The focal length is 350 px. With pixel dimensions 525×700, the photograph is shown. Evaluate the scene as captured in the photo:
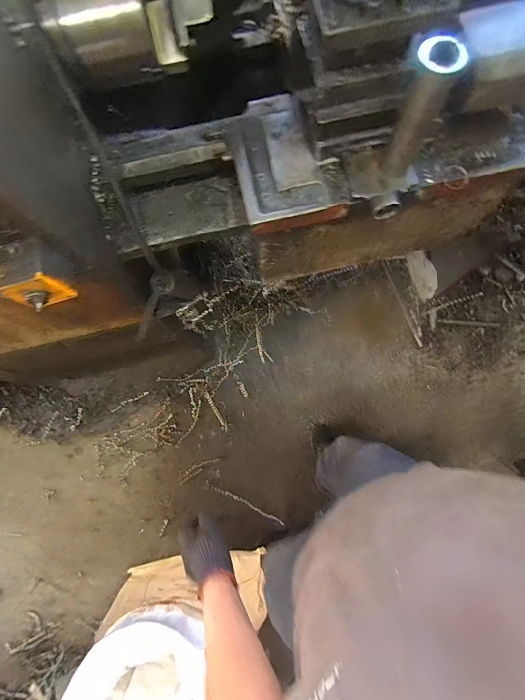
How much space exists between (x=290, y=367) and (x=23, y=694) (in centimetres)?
136.5

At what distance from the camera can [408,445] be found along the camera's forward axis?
132.2 centimetres

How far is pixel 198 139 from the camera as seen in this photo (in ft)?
1.932

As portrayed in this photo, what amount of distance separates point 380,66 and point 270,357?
1027 millimetres

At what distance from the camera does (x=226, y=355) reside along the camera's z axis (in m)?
1.375

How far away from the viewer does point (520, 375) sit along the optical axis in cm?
134.1

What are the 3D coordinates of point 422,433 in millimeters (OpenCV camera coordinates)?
(604, 316, 1323)

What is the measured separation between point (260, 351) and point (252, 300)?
20.3cm

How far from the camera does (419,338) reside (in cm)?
137.7

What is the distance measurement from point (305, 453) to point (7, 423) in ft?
3.783

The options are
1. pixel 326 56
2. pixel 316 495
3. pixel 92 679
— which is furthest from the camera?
pixel 316 495

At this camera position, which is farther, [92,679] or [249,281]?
[249,281]

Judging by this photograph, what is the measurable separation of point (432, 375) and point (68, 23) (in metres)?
1.389

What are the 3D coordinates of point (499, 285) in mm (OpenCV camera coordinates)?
(894, -242, 1324)

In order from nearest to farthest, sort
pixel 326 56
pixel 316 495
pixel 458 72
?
pixel 458 72
pixel 326 56
pixel 316 495

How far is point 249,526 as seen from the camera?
4.059ft

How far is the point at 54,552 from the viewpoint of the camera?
4.139 ft

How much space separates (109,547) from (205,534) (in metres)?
0.903

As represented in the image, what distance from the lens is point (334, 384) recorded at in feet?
4.495

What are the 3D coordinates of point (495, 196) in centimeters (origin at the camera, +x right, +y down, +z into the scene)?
(41.5, -27.3, 62.5)

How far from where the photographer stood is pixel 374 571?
290 millimetres

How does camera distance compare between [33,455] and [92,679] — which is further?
[33,455]

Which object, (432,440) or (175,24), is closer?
(175,24)
